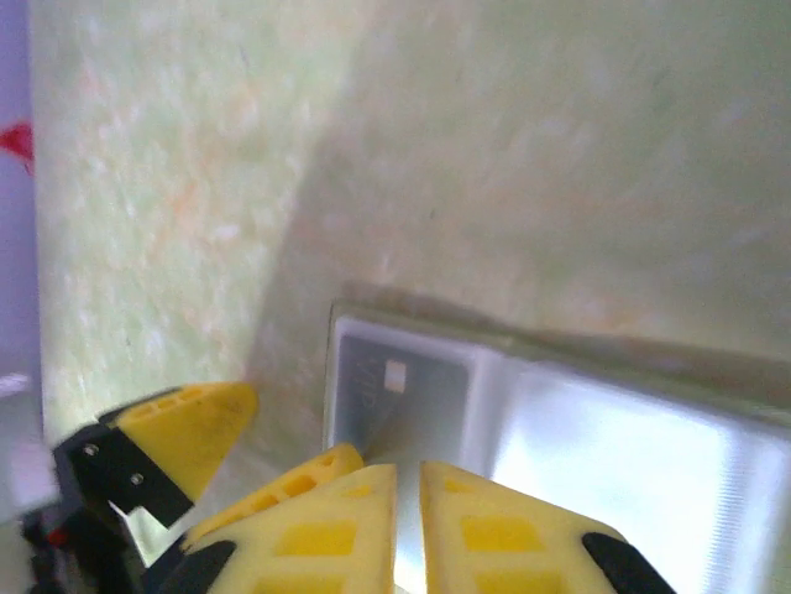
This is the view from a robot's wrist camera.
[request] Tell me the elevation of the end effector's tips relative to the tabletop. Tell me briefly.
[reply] I'd estimate 79 mm.
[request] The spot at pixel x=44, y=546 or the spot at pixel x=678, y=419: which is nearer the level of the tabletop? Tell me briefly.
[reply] The spot at pixel x=678, y=419 is lower.
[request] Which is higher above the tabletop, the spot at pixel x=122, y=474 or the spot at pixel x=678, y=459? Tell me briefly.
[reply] It's the spot at pixel x=122, y=474.
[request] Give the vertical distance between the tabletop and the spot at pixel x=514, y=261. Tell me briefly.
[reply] Its height is 0 mm.
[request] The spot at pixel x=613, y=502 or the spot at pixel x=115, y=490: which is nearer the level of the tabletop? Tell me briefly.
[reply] The spot at pixel x=613, y=502 is lower.
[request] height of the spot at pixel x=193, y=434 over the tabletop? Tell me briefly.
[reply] Its height is 32 mm.
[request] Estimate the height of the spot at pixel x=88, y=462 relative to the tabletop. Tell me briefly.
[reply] It's 74 mm up.
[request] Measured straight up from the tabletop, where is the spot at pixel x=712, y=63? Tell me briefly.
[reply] It's 0 mm up.
